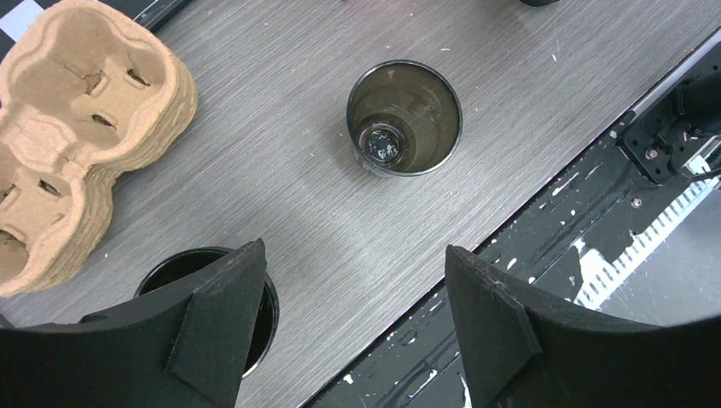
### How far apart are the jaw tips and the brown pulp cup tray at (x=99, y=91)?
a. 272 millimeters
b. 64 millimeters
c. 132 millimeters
a

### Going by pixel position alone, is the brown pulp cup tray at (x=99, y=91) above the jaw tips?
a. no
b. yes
b

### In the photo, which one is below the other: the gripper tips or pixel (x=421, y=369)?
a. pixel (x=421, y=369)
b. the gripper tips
a

